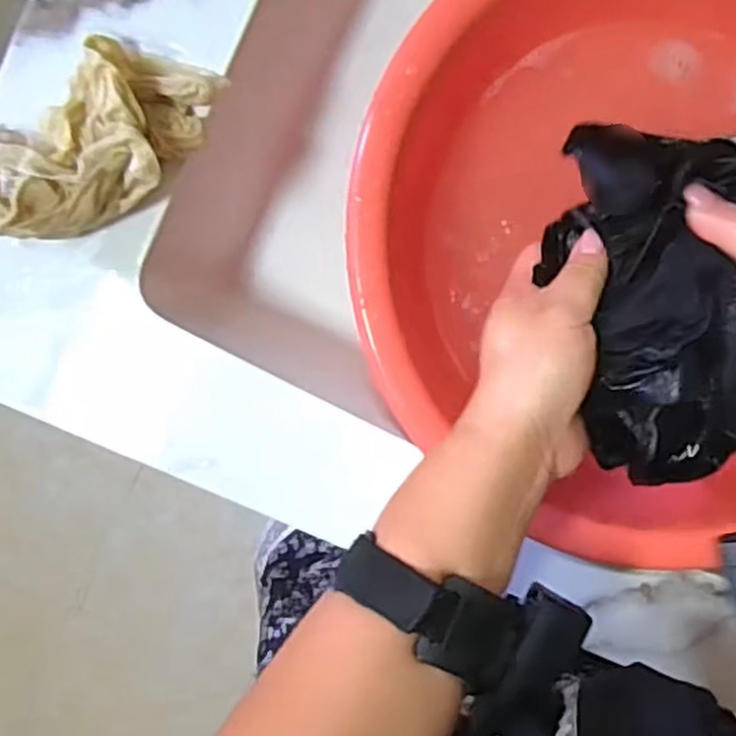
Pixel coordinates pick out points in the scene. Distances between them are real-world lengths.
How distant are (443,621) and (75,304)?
0.856ft

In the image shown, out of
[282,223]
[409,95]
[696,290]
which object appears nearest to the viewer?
[696,290]

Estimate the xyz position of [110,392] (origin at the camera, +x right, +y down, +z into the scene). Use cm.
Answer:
(-13.4, 1.4, 43.3)

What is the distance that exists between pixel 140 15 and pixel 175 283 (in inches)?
5.42

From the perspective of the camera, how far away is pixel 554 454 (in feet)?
1.087

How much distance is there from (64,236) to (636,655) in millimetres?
379

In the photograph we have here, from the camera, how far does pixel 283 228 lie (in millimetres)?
497

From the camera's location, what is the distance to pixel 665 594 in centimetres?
41.8

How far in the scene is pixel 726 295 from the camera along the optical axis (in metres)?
0.325

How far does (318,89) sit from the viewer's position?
0.485 metres

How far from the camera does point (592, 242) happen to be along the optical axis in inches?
14.09

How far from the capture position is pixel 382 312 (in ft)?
1.335

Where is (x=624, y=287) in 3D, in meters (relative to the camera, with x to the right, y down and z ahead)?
(0.121, -0.038, 0.341)

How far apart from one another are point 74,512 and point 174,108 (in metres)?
1.490

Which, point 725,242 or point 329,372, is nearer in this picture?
point 725,242

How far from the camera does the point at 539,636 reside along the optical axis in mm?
325

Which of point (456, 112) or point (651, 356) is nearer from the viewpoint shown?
point (651, 356)

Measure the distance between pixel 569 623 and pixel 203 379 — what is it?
248mm

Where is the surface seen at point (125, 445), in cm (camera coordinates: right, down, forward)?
(-12.4, 4.2, 42.3)

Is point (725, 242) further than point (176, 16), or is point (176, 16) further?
point (176, 16)

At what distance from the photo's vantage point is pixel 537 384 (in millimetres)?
321

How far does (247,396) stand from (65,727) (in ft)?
5.813

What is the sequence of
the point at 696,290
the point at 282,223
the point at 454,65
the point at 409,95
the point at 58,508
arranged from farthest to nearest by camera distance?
the point at 58,508, the point at 282,223, the point at 454,65, the point at 409,95, the point at 696,290
